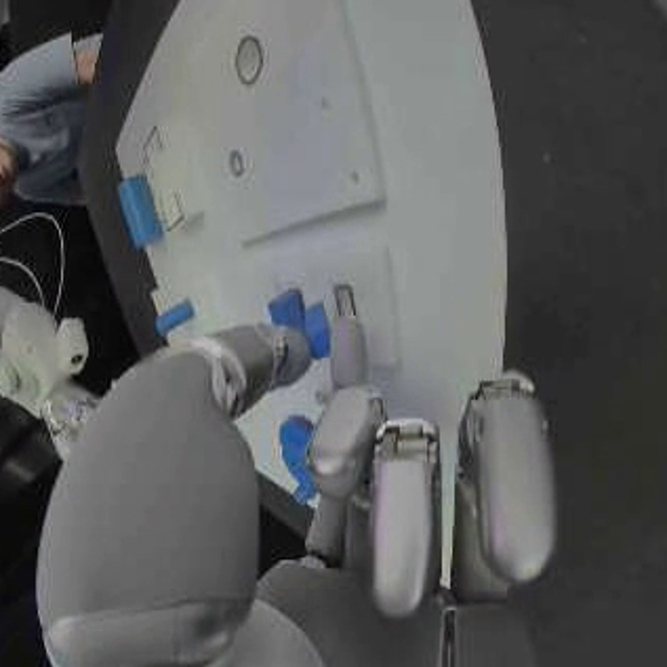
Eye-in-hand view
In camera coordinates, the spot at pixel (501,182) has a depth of 10 cm.
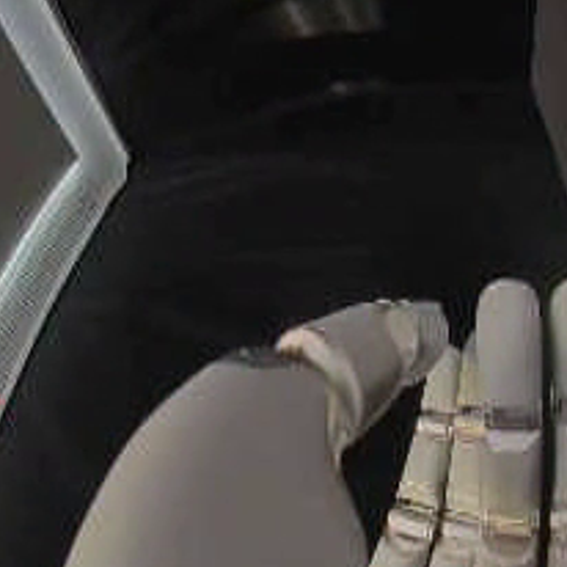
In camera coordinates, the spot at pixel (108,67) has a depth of 163 cm.
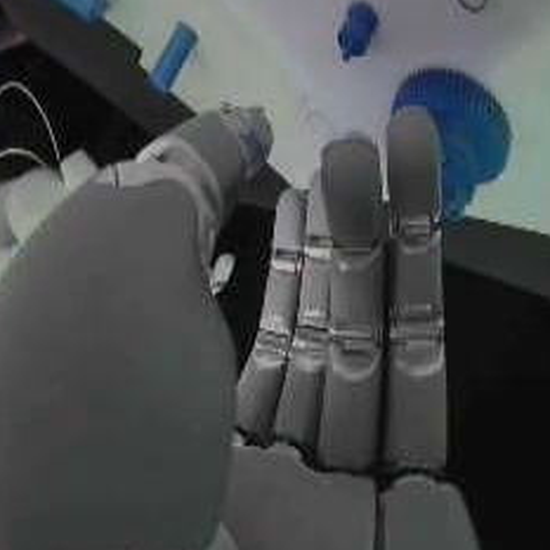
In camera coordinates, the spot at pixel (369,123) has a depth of 19 cm.
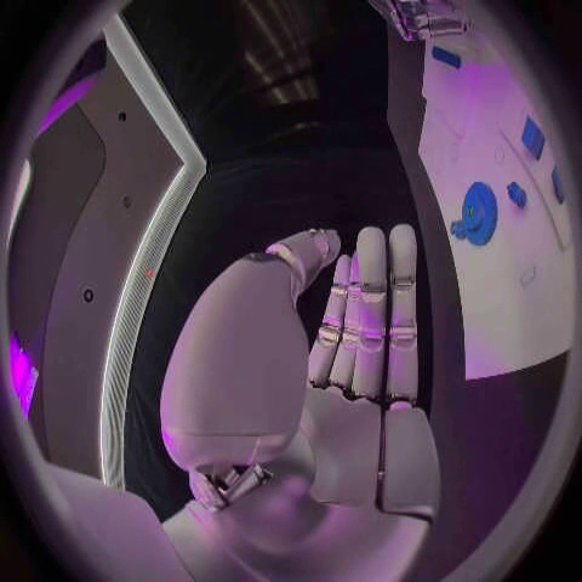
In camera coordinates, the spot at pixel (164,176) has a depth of 111 cm.
